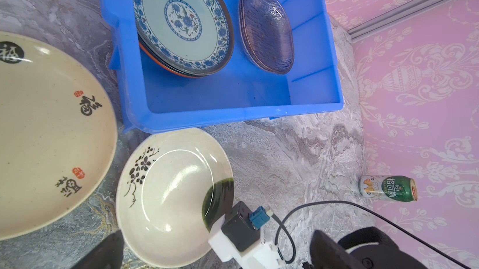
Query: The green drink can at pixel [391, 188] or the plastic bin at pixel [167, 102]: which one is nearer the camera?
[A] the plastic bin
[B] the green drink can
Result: [A] the plastic bin
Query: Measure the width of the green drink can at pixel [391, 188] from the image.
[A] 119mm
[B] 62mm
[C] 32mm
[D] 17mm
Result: [B] 62mm
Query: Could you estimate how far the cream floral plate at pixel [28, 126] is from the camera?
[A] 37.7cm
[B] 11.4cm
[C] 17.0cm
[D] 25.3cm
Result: [C] 17.0cm
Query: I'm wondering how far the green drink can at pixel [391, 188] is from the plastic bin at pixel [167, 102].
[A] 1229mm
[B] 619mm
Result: [B] 619mm
